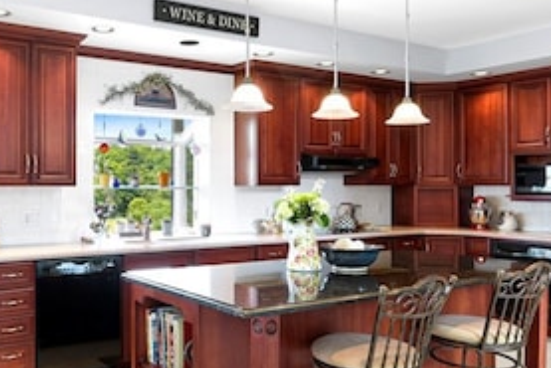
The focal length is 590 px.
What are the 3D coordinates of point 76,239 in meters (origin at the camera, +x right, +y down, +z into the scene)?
(-1.59, 0.44, 4.49)

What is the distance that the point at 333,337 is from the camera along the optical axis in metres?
2.88

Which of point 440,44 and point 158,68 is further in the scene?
point 440,44

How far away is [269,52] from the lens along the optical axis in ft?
16.1

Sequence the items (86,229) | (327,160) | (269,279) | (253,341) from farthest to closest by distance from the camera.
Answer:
(327,160), (86,229), (269,279), (253,341)

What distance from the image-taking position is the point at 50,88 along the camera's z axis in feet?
13.1

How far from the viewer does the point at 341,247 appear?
3.18 meters

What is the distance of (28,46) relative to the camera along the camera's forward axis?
389 centimetres

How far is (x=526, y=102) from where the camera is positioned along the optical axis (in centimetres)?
621

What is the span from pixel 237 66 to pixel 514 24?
92.2 inches

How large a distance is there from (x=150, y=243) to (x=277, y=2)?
2.05m

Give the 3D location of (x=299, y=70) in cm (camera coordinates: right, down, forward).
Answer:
(18, -105, 557)

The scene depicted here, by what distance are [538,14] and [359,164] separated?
1977 millimetres

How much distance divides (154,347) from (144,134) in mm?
2521

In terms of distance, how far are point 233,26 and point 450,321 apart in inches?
98.6

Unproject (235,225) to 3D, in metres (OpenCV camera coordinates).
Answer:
(-0.41, 0.39, 5.57)

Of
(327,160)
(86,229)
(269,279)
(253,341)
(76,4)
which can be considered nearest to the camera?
(253,341)

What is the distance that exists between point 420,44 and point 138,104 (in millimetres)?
2845

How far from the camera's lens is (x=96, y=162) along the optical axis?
183 inches

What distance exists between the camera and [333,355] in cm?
267

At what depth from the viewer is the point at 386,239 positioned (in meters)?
6.22

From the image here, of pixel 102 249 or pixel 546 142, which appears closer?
pixel 102 249
